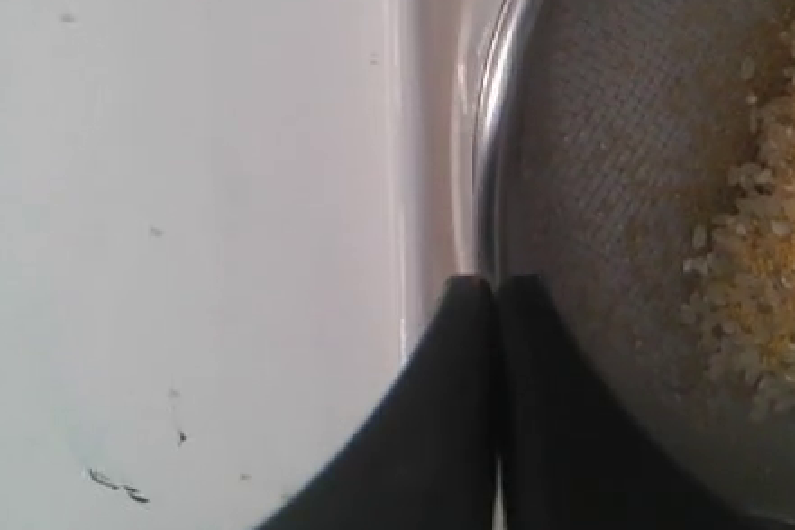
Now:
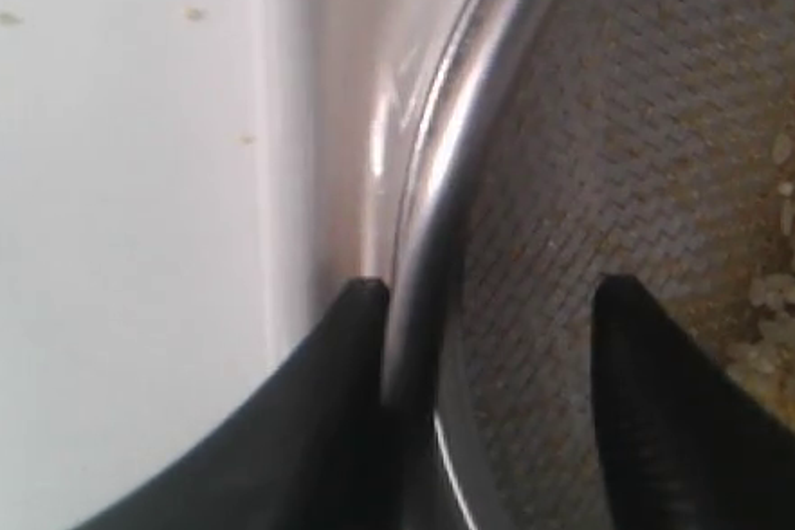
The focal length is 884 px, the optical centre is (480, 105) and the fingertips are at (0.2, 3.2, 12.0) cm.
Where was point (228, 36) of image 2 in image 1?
out of view
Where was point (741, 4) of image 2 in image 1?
out of view
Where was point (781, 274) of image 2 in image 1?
[751, 163]
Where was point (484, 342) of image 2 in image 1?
[534, 205]
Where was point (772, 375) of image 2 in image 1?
[746, 237]
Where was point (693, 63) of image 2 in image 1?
[682, 10]
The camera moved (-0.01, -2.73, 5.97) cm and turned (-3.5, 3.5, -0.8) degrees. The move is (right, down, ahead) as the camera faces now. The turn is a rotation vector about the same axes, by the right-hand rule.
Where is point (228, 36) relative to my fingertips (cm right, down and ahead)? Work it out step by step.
Match in image 1: out of view, so can't triangulate
Depth ≈ 12.8 cm
Right of the camera = (x - centre x) * depth / focal length = (228 - 480) * 12.8 / 884 = -3.6 cm
Down from the camera = (y - centre y) * depth / focal length = (36 - 105) * 12.8 / 884 = -1.0 cm
From the fingertips = (right, down, depth) - fingertips = (-3.6, -1.0, 12.8) - (0.2, 3.2, 12.0) = (-3.8, -4.2, 0.8) cm
If I closed now, would that point be between the fingertips? no
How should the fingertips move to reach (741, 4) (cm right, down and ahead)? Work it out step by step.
Match in image 1: out of view, so can't triangulate
Depth ≈ 13.3 cm
Right of the camera = (x - centre x) * depth / focal length = (741 - 480) * 13.3 / 884 = 3.9 cm
Down from the camera = (y - centre y) * depth / focal length = (4 - 105) * 13.3 / 884 = -1.5 cm
From the fingertips = (right, down, depth) - fingertips = (3.9, -1.5, 13.3) - (0.2, 3.2, 12.0) = (3.7, -4.7, 1.3) cm
If I closed now, would that point be between the fingertips? no
